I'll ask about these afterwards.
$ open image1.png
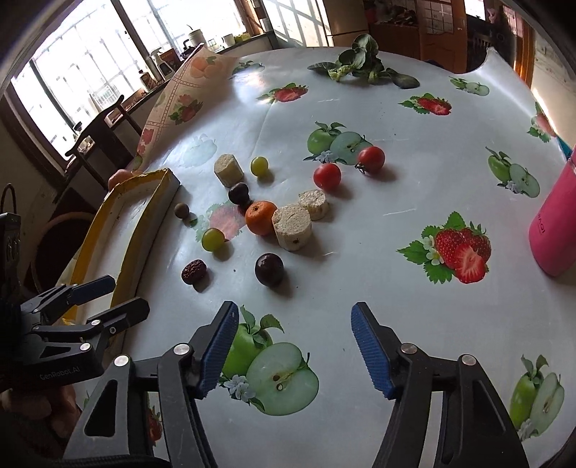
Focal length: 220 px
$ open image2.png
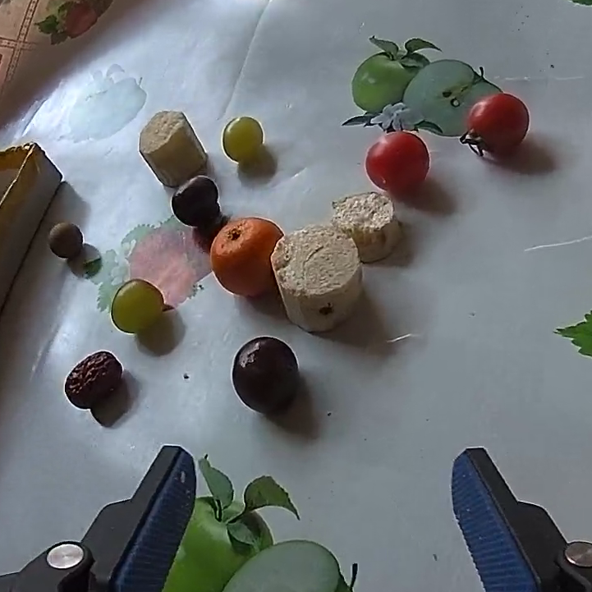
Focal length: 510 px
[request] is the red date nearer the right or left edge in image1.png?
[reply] Left
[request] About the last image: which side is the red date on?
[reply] Left
